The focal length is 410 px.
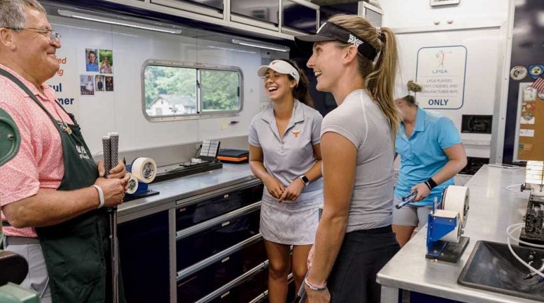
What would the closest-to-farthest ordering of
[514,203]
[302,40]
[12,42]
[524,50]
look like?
[12,42] → [302,40] → [514,203] → [524,50]

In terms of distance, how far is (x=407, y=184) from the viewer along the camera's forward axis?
3350 millimetres

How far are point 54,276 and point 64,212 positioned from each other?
0.27 metres

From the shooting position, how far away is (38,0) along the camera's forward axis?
2269mm

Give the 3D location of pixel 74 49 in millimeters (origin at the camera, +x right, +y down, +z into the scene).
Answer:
(-1416, -733, 2843)

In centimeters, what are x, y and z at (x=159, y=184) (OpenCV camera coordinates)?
(-82, 24, 294)

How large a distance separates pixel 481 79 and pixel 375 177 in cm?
392

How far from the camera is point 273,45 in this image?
14.8 ft

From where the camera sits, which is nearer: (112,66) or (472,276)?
(472,276)

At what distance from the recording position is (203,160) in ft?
12.0

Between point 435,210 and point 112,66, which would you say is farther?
point 112,66

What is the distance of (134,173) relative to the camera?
7.77 feet

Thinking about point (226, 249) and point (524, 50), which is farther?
point (524, 50)

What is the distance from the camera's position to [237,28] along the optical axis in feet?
11.6

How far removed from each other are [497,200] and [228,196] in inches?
71.7

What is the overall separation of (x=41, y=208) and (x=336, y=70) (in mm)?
1290

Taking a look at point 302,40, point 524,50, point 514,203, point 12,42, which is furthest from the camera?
point 524,50

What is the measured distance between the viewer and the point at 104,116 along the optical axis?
3120mm

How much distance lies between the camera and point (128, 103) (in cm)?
330

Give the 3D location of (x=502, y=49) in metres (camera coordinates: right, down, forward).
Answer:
(2.36, -1.04, 4.30)

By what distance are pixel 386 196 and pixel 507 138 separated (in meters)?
3.19

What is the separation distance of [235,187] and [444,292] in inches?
75.2

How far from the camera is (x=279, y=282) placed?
3.02 m
